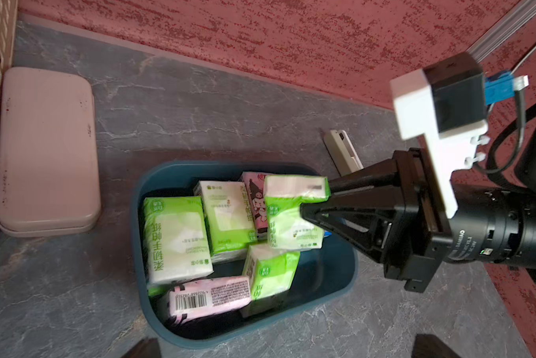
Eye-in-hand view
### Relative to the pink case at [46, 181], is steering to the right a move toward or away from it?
Away from.

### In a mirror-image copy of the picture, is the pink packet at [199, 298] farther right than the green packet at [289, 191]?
Yes.

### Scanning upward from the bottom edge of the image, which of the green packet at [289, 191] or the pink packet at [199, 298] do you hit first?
The pink packet.

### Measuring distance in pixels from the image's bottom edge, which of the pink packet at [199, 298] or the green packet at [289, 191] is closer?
The pink packet.

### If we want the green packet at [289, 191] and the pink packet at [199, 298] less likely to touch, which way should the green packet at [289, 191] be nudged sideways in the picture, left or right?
Right.

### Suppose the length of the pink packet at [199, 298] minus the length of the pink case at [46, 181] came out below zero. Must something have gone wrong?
No.

